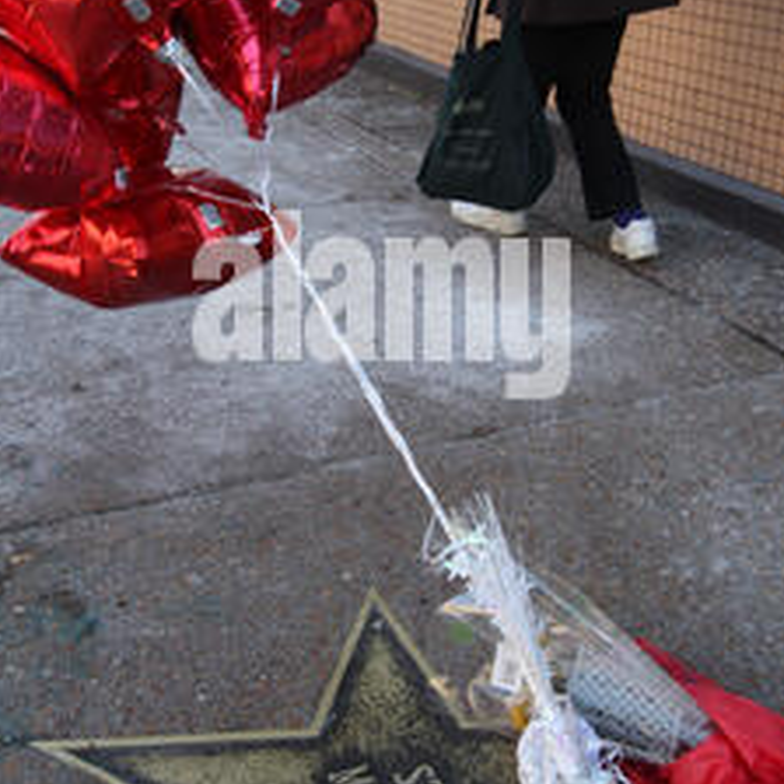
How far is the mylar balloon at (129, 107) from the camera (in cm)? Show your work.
Opposite edges: (137, 44), (136, 170)
Physical size ≈ 23.6 cm
Size in the image = √((137 − 136)² + (170 − 44)²) = 126 px
Focal length ≈ 1190 px
Depth = focal length × physical size ÷ size in the image = 1190 × 23.6 ÷ 126 = 222.9 cm
